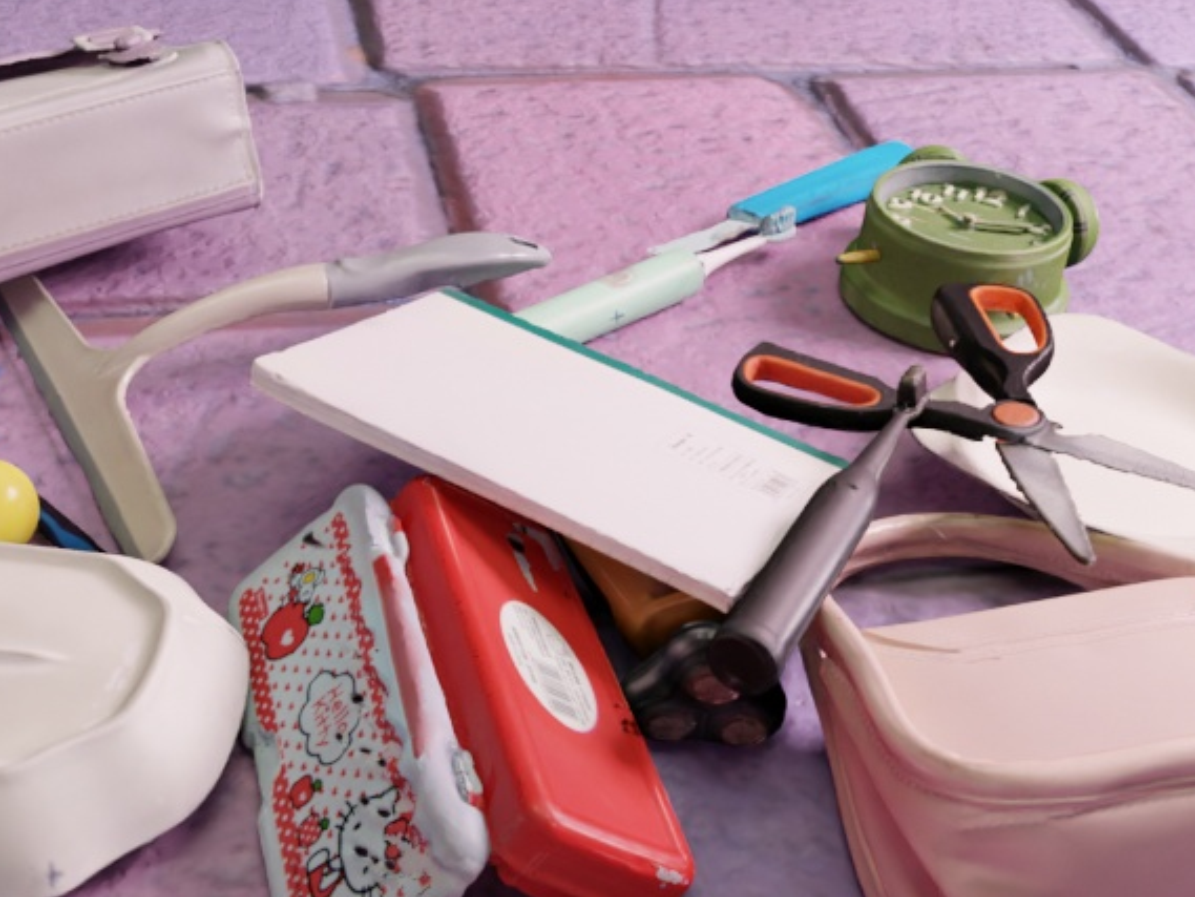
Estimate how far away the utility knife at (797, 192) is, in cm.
104.4
